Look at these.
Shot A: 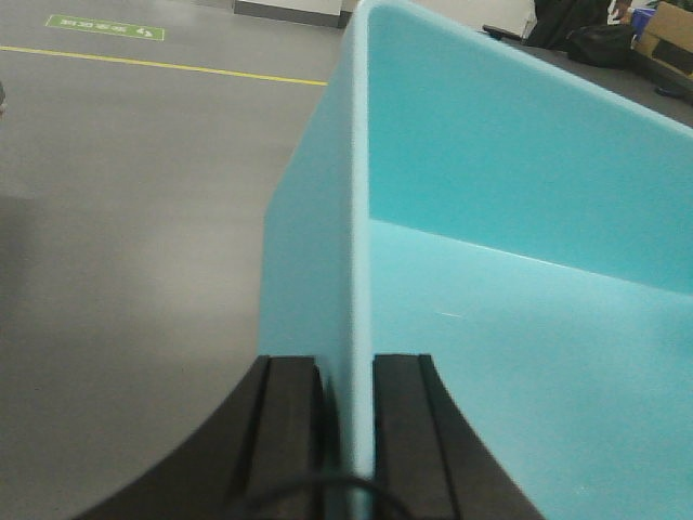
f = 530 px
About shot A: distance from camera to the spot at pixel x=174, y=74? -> 286.4 cm
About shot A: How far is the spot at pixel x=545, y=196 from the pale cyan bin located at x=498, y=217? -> 2.3 cm
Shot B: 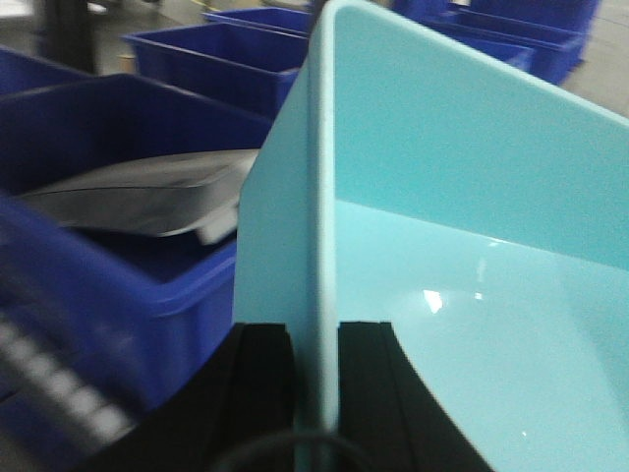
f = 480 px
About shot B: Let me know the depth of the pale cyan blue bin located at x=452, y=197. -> 24.8 cm
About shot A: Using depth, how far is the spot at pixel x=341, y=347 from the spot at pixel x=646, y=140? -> 19.7 cm
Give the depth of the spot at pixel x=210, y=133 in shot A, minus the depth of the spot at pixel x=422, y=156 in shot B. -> 219.0 cm
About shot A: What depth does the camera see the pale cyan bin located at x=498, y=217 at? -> 26.4 cm
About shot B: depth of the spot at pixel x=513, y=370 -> 23.0 cm
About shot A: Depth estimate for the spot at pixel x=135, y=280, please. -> 157.6 cm
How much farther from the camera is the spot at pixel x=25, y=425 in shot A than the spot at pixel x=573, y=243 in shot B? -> 88.8 cm
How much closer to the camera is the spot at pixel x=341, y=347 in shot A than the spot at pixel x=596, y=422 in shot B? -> 11.1 cm
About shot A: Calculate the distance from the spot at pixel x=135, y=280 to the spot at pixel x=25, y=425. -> 50.3 cm
